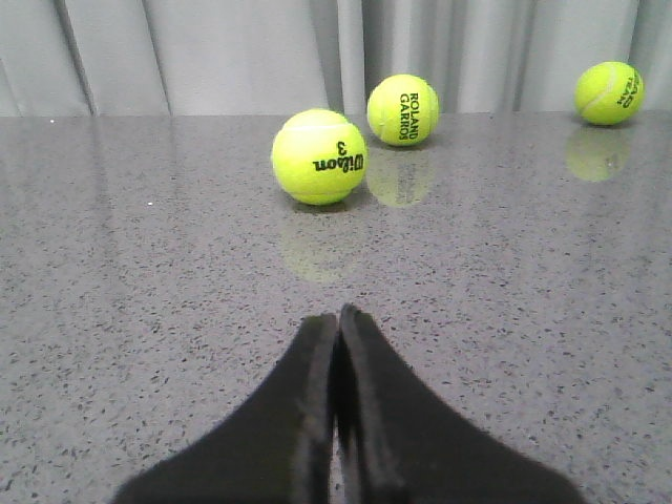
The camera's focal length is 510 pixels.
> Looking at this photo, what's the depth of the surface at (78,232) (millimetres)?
346
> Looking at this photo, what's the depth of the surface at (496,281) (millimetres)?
280
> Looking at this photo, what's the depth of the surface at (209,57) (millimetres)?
605
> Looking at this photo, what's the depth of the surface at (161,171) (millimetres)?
453
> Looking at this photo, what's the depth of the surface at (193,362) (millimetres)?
225
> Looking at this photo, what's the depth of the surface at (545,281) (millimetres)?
279
